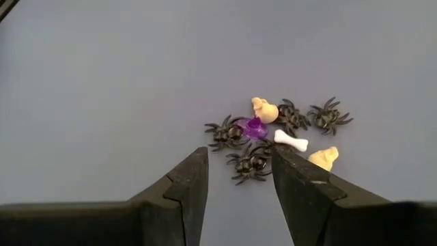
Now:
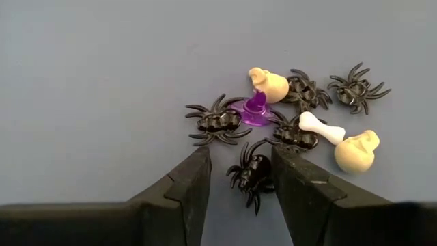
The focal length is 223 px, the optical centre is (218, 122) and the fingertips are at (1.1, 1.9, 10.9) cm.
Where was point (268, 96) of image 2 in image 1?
[262, 119]
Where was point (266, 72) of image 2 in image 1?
[263, 101]
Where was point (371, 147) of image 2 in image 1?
[331, 159]
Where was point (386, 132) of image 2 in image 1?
[346, 150]
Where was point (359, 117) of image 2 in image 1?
[328, 137]
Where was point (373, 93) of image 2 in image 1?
[341, 120]
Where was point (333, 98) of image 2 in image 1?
[311, 122]
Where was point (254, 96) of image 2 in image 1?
[253, 117]
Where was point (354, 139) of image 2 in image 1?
[321, 152]
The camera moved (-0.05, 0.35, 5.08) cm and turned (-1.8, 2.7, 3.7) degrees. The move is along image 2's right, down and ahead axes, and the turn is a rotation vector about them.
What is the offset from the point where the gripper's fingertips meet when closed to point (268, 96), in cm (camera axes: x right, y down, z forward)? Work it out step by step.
Match in image 1: (262, 119)
Lens distortion: small
Without the rotation = (262, 119) rotated by (1.8, -2.7, -3.7) degrees = (251, 110)
Disparity in x = 251 − 268 = -17 px
Pixels from centre = 251 − 218 = 33 px
Depth = (focal length × move right − pixels from centre × move ahead) ÷ disparity = (223 × (-0.05) − 33 × 5.08) ÷ (-17) = (-11.15 − 167.64) ÷ (-17) = -178.79 ÷ (-17) = 10.5 cm
Right of the camera = (x − centre x) × depth ÷ focal length = (268 − 218) × 10.5 ÷ 223 = 2.4 cm
Down from the camera = (y − centre y) × depth ÷ focal length = (96 − 122) × 10.5 ÷ 223 = -1.2 cm
Offset = (right, down, depth) − fingertips = (2.4, -1.2, 10.5) − (1.1, 1.9, 10.9) = (1.3, -3.1, -0.4) cm
If I closed now, would that point be between the fingertips? no
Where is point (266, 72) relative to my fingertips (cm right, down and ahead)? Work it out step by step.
Match in image 1: (263, 101)
Lens distortion: small
Without the rotation = (263, 101) rotated by (1.8, -2.7, -3.7) degrees = (251, 92)
Disparity in y = 92 − 72 = 20 px
Pixels from centre = 92 − 122 = -30 px
Depth = (focal length × move down − pixels from centre × move ahead) ÷ disparity = (223 × 0.35 − (-30) × 5.08) ÷ 20 = (78.05 − (-152.4)) ÷ 20 = 230.45 ÷ 20 = 11.5 cm
Right of the camera = (x − centre x) × depth ÷ focal length = (266 − 218) × 11.5 ÷ 223 = 2.5 cm
Down from the camera = (y − centre y) × depth ÷ focal length = (72 − 122) × 11.5 ÷ 223 = -2.6 cm
Offset = (right, down, depth) − fingertips = (2.5, -2.6, 11.5) − (1.1, 1.9, 10.9) = (1.4, -4.5, 0.6) cm
If I closed now, would that point be between the fingertips? no
